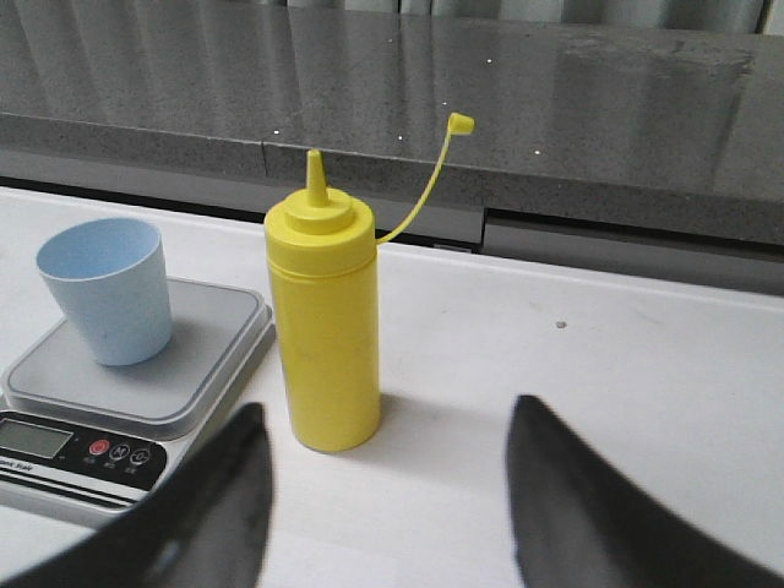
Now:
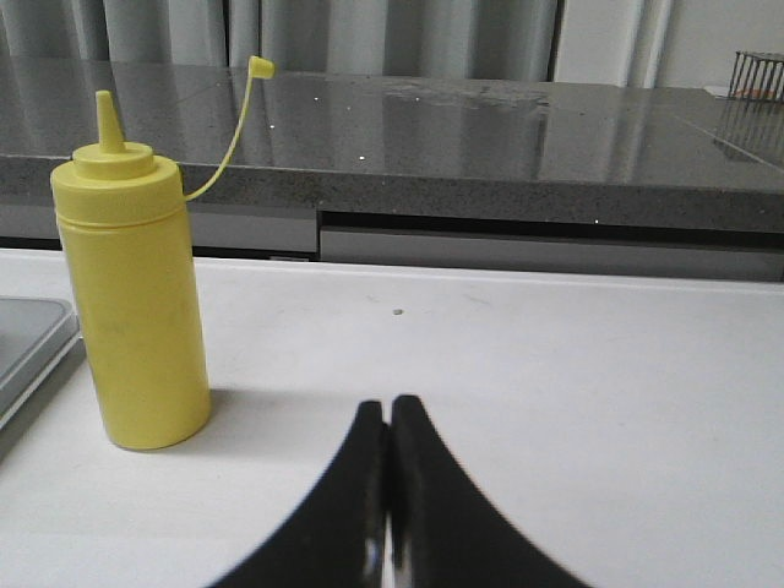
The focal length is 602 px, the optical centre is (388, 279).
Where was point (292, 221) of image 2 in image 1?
[458, 212]
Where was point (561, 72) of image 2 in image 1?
[775, 19]
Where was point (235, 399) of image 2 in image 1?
[402, 408]
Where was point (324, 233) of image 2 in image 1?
[489, 226]
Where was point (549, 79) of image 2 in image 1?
[759, 28]
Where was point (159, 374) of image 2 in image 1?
[342, 393]
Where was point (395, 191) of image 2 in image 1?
[570, 195]
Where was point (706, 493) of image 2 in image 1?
out of view
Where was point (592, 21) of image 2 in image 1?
out of view
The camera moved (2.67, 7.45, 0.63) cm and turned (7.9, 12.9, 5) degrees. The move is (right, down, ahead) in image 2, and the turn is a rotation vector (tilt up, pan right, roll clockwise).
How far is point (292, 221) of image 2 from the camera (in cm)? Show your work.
In image 1: (458, 212)
Lens distortion: small
With the camera's turn undone = (458, 212) rotated by (-7.9, -12.9, -5) degrees = (319, 296)
Disparity in y = 296 - 221 = 75 px
Pixels from centre = 296 - 279 = 17 px
Depth = (focal length * move down - pixels from centre * move ahead) / disparity = (602 * 7.45 - 17 * 0.63) / 75 = (4484.9 - 10.71) / 75 = 4474.19 / 75 = 59.7 cm
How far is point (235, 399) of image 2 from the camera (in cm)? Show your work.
In image 1: (402, 408)
Lens distortion: small
With the camera's turn undone = (402, 408) rotated by (-7.9, -12.9, -5) degrees = (278, 506)
Disparity in y = 506 - 399 = 107 px
Pixels from centre = 506 - 279 = 227 px
Depth = (focal length * move down - pixels from centre * move ahead) / disparity = (602 * 7.45 - 227 * 0.63) / 107 = (4484.9 - 143.01) / 107 = 4341.89 / 107 = 40.6 cm
